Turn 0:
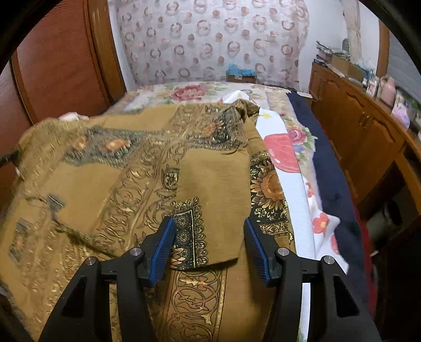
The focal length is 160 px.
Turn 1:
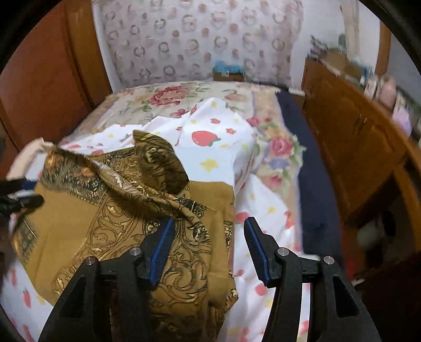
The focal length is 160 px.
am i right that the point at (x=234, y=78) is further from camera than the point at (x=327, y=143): Yes
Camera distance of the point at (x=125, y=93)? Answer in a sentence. The camera sees the point at (x=125, y=93) at a depth of 115.4 centimeters.
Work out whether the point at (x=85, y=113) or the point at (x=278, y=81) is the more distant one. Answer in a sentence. Between the point at (x=278, y=81) and the point at (x=85, y=113), the one that lies farther from the camera is the point at (x=278, y=81).
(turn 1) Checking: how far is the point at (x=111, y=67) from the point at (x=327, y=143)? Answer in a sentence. The actual distance between the point at (x=111, y=67) and the point at (x=327, y=143) is close to 258.0 centimeters.
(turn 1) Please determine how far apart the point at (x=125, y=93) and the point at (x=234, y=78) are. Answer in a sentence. The Euclidean distance from the point at (x=125, y=93) to the point at (x=234, y=78) measures 104.9 centimeters.
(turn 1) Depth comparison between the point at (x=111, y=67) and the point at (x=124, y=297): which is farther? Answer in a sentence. Comparing the point at (x=111, y=67) with the point at (x=124, y=297), the object at greater depth is the point at (x=111, y=67).
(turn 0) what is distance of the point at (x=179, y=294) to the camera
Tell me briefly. The point at (x=179, y=294) is at a depth of 8.8 centimeters.
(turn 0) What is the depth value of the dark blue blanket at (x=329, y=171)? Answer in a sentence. The depth of the dark blue blanket at (x=329, y=171) is 51.9 centimeters.
